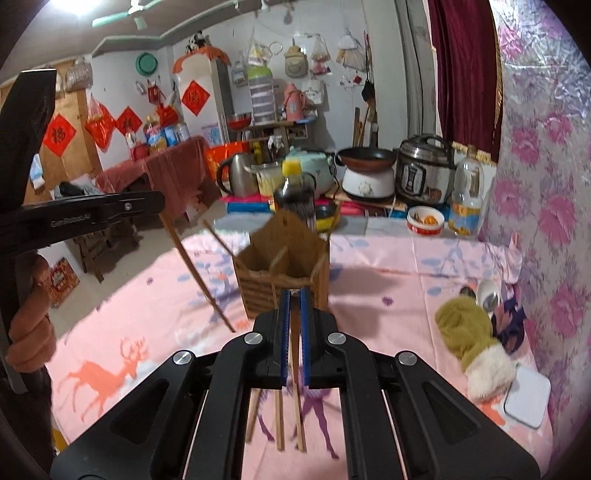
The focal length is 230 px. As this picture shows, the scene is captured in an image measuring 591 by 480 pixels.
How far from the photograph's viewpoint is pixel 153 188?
148.2cm

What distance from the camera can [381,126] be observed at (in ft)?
6.306

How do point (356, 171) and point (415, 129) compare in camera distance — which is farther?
point (415, 129)

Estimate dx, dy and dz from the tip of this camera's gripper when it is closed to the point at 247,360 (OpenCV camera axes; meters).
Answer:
(-0.017, 0.005, -0.062)

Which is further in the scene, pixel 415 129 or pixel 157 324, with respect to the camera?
pixel 415 129

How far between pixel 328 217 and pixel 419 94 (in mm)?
1876

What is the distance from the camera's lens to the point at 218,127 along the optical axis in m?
2.187

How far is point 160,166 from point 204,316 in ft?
5.255

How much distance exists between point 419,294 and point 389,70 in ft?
6.953

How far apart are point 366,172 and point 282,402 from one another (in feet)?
2.630

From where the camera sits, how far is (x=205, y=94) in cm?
198.5

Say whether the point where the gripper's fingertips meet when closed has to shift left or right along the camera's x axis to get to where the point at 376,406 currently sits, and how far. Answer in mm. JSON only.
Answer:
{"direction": "right", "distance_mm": 20}

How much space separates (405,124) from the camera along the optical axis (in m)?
1.821

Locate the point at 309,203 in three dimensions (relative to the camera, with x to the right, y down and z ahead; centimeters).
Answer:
(2.4, -5.7, 39.2)

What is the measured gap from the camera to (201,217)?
2.116 meters

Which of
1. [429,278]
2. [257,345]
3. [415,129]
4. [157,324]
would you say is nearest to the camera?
[257,345]

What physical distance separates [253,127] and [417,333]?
220.7 centimetres

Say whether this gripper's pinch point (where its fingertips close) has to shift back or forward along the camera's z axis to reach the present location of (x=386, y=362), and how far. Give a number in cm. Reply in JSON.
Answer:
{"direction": "back", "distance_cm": 6.2}

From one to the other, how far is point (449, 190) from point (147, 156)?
1.983 meters

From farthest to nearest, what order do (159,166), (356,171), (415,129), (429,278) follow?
(415,129)
(159,166)
(356,171)
(429,278)

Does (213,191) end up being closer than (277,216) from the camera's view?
No

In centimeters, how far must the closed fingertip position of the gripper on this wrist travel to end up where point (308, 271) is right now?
25.6

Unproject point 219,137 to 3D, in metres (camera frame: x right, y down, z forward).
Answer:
(-0.840, -1.086, 2.247)

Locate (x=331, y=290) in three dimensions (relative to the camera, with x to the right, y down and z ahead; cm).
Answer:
(7.4, 11.3, 46.2)

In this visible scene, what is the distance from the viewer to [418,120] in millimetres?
1742

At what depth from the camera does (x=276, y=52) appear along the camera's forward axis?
1.861 m

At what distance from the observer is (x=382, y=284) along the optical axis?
0.455 m
